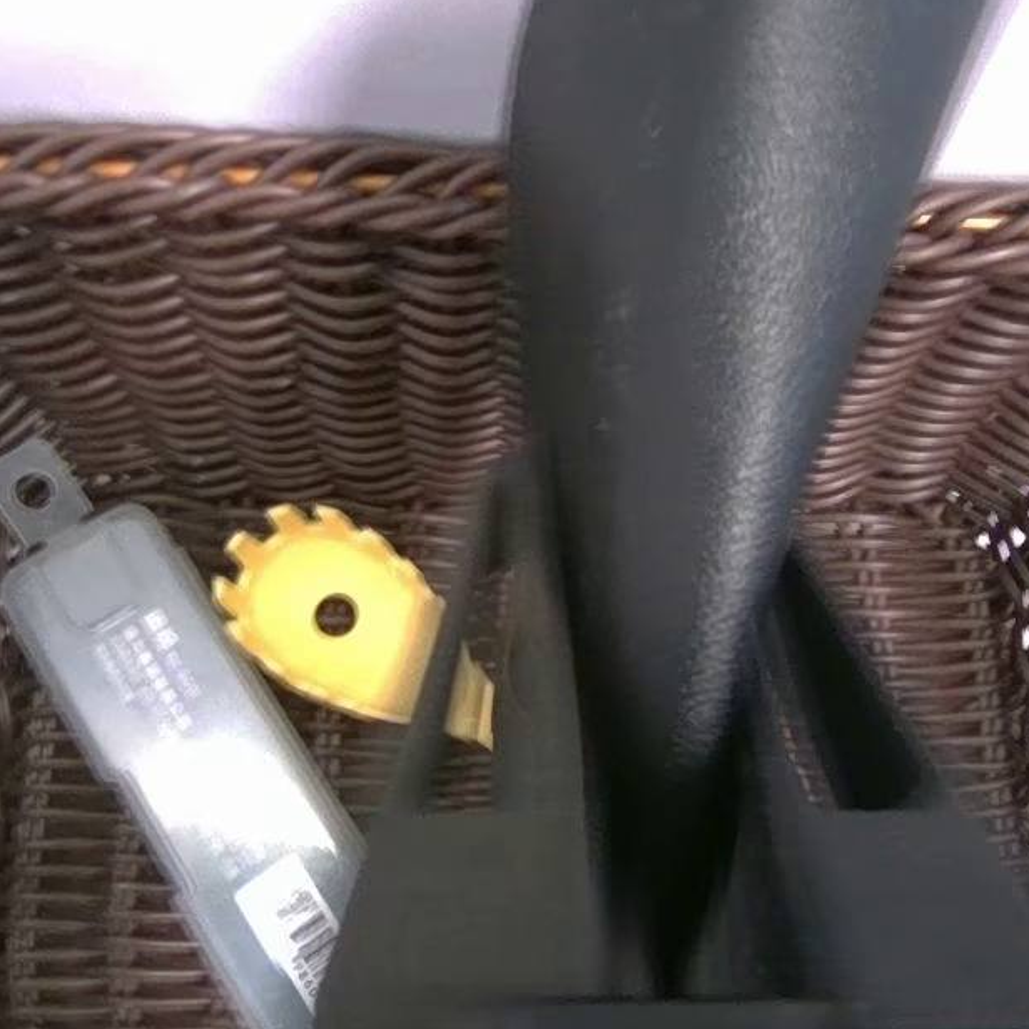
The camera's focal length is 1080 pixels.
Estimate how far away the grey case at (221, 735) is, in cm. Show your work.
True size ≈ 3.6 cm
Endpoints: (121, 795), (276, 703)
Size in the image = √((276 − 121)² + (795 − 703)²) = 180 px
Distance from the camera = focal length × true size / size in the image = 1080 × 3.6 / 180 = 21.6 cm
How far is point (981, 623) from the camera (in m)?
0.262
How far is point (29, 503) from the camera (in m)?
0.231
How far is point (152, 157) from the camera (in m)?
0.171
